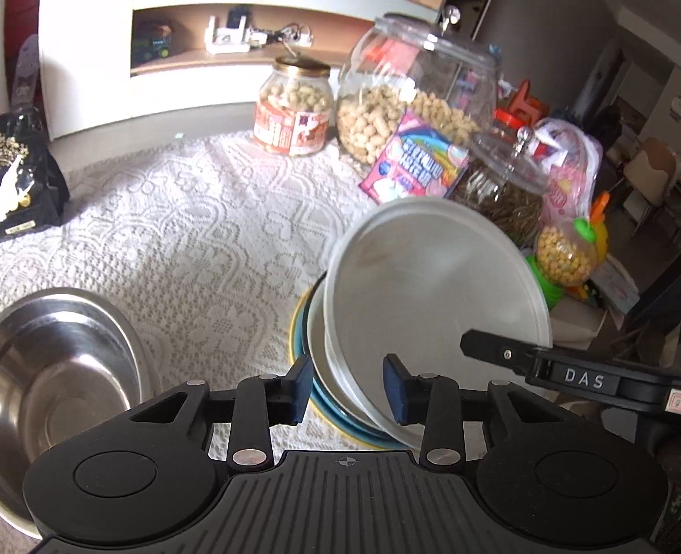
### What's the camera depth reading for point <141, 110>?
Depth: 1228 millimetres.

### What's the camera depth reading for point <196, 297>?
Depth: 293 millimetres.

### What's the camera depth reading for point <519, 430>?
Depth: 63 millimetres.

